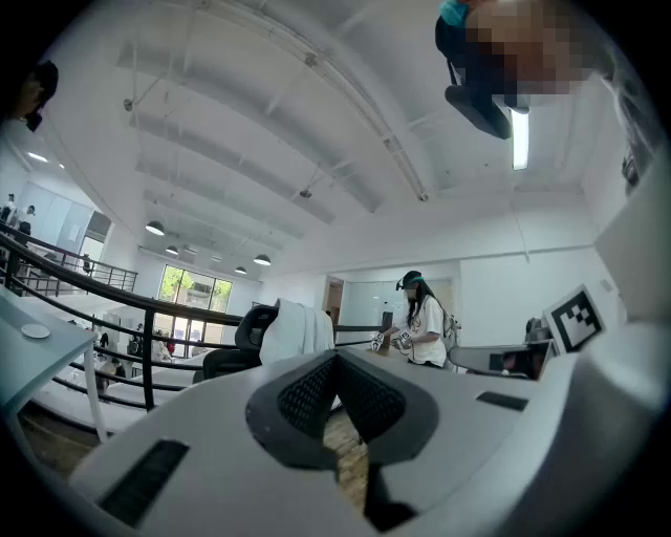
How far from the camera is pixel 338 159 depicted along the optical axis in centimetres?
254.7

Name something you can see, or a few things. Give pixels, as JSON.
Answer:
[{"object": "strip lamp", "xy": [520, 136]}]

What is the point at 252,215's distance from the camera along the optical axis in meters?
4.29

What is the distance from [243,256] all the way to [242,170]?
449.9 centimetres

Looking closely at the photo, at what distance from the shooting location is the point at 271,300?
6724 millimetres

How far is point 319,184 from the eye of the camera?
10.494 feet

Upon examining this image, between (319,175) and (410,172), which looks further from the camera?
(319,175)

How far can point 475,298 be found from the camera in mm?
1940

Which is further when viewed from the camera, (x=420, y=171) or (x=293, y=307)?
(x=420, y=171)

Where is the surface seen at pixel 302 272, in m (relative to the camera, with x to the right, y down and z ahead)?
(-1.022, 0.119, 5.202)

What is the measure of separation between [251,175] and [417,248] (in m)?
3.73

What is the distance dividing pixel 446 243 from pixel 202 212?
21.414 ft

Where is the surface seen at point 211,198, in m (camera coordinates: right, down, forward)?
(-3.333, -1.912, 3.520)

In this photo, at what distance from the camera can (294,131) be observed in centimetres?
204.7

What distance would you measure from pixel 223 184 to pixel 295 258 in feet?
10.74

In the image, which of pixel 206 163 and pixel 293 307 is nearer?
pixel 293 307

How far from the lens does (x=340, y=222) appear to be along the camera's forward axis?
4.41 metres

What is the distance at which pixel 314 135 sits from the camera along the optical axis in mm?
2114
